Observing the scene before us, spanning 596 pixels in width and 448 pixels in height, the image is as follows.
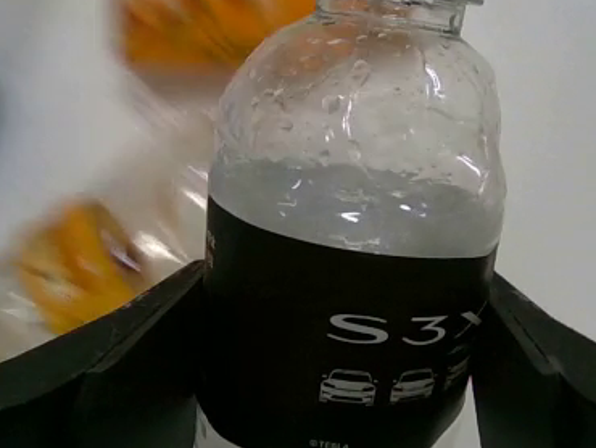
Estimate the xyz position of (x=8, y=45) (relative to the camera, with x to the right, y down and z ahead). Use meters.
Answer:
(-0.122, -0.076, 0.280)

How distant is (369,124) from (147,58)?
139 mm

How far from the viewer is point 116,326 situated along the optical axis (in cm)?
10.7

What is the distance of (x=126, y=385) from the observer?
9.8 centimetres

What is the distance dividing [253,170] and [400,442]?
0.059 m

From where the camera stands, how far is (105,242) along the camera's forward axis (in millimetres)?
233

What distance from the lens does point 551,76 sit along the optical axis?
11.38 inches

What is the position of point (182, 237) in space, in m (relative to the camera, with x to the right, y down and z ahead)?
(-0.050, 0.006, 0.283)

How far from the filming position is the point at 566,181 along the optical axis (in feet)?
0.950

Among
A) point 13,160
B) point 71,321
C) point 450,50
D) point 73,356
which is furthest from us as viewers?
point 13,160

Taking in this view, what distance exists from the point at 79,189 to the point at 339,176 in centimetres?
20.1

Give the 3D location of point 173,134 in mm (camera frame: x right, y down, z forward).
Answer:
(-54, -39, 282)

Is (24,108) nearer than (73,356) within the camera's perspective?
No

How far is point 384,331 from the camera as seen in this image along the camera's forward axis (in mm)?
109

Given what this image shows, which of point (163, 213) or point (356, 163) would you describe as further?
point (163, 213)

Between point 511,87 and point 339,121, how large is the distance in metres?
0.208

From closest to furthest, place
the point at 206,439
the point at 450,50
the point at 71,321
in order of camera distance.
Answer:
the point at 450,50 → the point at 206,439 → the point at 71,321

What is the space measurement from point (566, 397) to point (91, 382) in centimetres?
6.1

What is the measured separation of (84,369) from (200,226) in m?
0.196

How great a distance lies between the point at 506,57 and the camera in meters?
0.288

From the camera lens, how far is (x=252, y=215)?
0.359 feet

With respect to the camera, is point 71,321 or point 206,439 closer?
point 206,439

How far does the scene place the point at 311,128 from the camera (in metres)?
0.109
